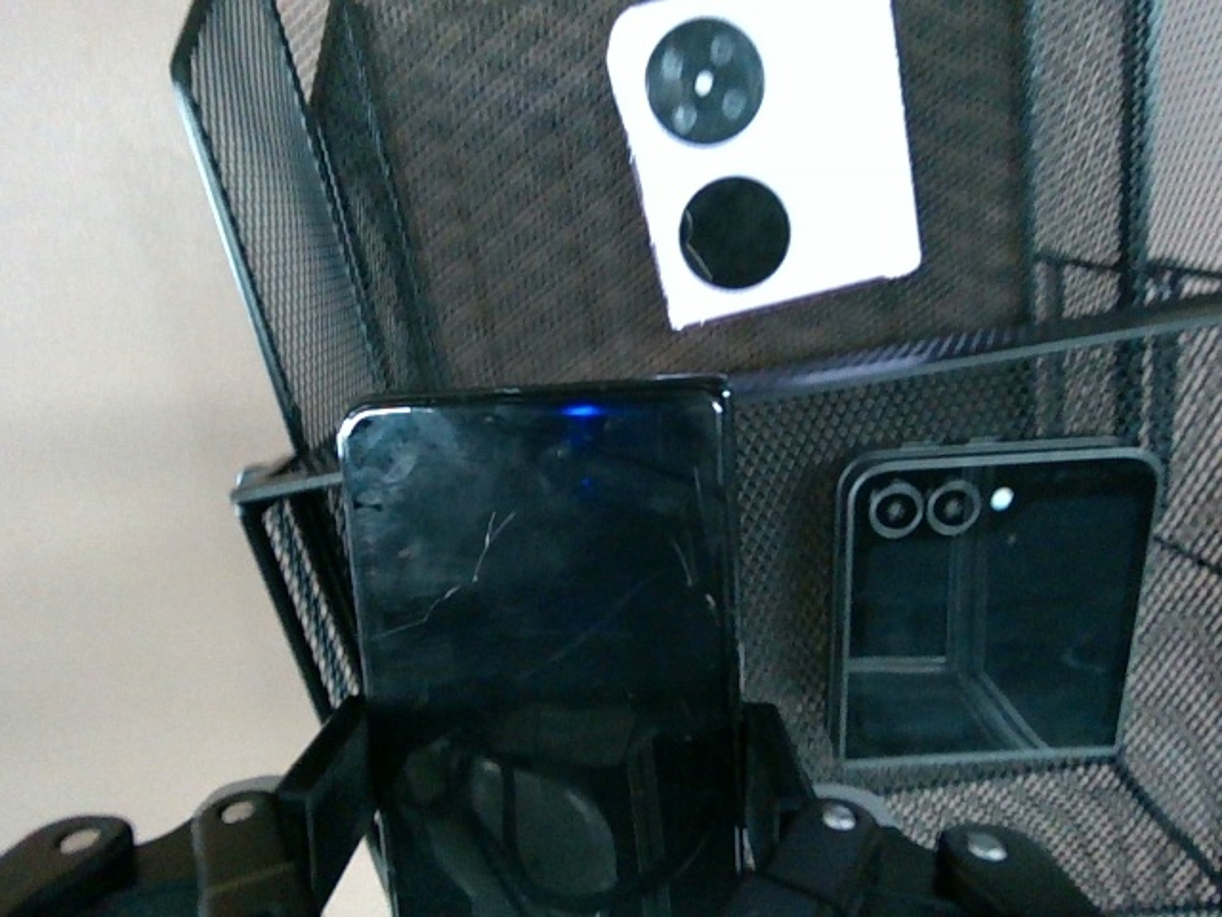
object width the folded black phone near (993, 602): 7.4 cm
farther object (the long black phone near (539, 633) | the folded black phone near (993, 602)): the folded black phone
